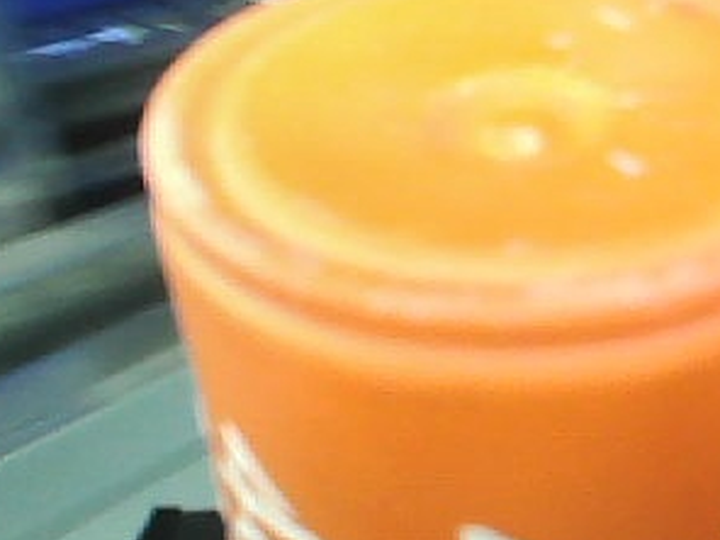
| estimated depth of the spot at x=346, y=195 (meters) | 0.069 |
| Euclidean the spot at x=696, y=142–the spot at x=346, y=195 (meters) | 0.021 |
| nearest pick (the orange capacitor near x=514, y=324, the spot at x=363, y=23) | orange capacitor near x=514, y=324 |
